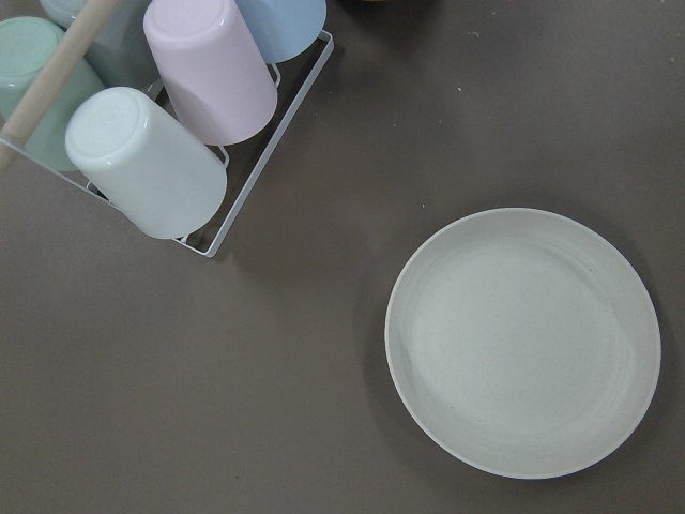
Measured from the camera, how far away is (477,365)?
0.39 meters

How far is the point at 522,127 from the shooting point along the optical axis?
425mm

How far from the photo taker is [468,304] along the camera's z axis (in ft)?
1.31

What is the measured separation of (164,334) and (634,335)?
374 millimetres

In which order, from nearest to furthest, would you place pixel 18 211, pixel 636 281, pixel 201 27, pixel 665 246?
pixel 201 27 → pixel 636 281 → pixel 665 246 → pixel 18 211

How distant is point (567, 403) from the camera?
1.233 feet

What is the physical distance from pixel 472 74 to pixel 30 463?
1.651 feet

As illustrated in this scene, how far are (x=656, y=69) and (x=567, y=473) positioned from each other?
340mm

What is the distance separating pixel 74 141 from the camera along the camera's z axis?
282 millimetres

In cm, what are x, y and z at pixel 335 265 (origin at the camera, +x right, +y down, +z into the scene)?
(-0.6, 0.4, 42.0)

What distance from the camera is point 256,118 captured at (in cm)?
34.9

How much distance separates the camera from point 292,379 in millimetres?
406

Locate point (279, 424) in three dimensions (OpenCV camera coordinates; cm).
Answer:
(-5.1, 13.2, 40.0)

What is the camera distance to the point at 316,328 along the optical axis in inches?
16.21

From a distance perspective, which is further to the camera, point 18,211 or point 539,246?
point 18,211

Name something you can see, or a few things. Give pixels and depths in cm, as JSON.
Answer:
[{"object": "round cream plate", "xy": [524, 342], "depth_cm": 39.0}, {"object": "cup rack", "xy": [248, 184], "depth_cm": 43.4}]

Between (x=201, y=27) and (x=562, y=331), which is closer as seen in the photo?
(x=201, y=27)

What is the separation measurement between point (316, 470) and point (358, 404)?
60 millimetres
